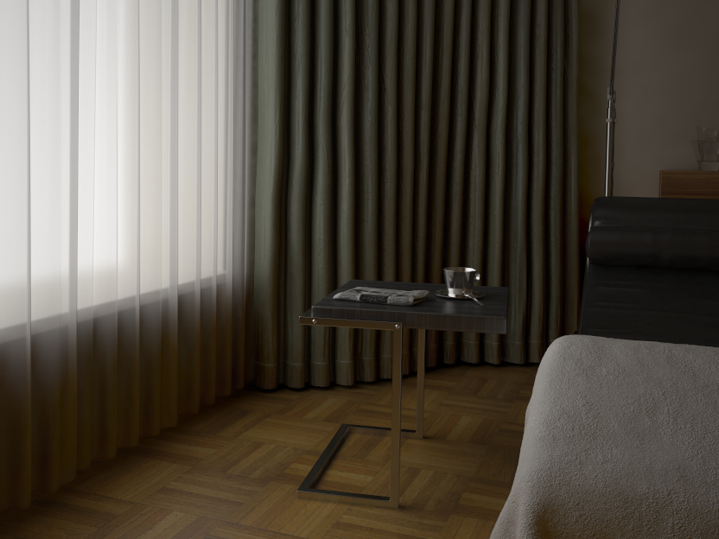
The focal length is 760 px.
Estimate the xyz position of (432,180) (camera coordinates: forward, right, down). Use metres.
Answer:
(3.28, 0.32, -0.38)

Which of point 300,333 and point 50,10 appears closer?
point 50,10

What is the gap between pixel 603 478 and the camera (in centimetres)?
137

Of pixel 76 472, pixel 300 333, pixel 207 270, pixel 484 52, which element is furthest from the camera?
pixel 484 52

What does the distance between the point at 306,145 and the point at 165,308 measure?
87 centimetres

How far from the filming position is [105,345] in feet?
7.26

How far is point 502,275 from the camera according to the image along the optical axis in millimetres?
3429

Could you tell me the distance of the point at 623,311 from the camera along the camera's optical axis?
246 cm

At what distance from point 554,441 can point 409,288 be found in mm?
1000

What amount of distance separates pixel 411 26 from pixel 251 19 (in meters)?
0.66

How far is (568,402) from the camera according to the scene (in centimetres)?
154

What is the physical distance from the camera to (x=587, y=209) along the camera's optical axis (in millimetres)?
3718

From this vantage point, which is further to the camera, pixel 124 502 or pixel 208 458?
pixel 208 458

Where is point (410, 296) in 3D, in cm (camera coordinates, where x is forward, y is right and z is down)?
(209, 14, 7)

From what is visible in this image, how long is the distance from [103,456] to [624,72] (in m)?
2.82

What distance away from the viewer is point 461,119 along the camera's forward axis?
3270mm

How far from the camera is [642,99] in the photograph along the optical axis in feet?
11.7

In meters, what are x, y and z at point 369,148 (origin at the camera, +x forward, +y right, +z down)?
(3.03, 0.04, -0.49)

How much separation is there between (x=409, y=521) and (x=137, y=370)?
919mm

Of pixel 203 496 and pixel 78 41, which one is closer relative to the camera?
pixel 78 41

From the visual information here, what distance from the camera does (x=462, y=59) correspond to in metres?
3.23

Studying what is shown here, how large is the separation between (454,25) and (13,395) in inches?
89.9

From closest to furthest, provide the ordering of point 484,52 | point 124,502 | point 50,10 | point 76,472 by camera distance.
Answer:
point 50,10, point 124,502, point 76,472, point 484,52
